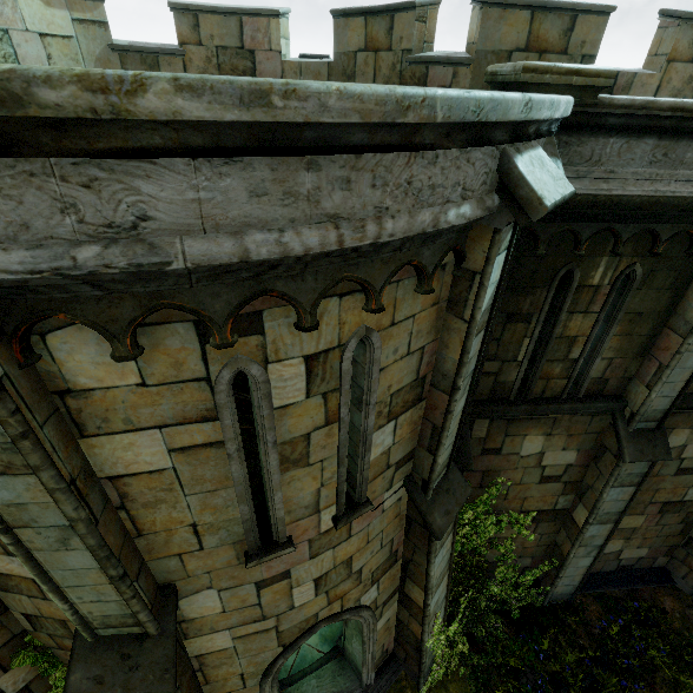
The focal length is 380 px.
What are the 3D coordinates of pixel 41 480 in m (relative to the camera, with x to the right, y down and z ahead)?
(-1.94, 0.85, 2.47)

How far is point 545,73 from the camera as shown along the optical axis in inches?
140

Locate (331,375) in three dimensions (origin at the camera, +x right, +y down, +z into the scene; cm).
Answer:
(-12, 24, 318)

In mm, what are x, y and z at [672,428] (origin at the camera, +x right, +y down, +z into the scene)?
(6391, 1600, 7280)

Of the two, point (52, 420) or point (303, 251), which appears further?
point (52, 420)

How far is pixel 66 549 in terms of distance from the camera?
3.00 metres

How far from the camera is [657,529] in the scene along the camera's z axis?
897 centimetres

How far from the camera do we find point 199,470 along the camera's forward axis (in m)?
3.21

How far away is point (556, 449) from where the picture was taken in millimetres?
7301

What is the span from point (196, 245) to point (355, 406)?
7.62 ft

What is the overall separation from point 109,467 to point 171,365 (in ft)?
3.62

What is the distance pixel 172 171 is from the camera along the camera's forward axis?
172 centimetres

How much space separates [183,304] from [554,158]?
3853 mm

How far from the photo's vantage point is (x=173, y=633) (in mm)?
3993

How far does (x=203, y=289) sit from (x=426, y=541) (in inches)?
204

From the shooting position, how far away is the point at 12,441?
2269 millimetres

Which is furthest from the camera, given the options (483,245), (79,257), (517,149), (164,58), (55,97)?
(164,58)

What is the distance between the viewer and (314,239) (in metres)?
2.12

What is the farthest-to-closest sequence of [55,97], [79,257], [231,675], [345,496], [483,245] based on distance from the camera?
[231,675] > [345,496] > [483,245] > [79,257] > [55,97]

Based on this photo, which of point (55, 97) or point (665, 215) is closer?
point (55, 97)

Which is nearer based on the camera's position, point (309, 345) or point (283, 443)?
point (309, 345)

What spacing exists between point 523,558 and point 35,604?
932cm

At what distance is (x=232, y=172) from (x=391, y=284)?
1.56 meters
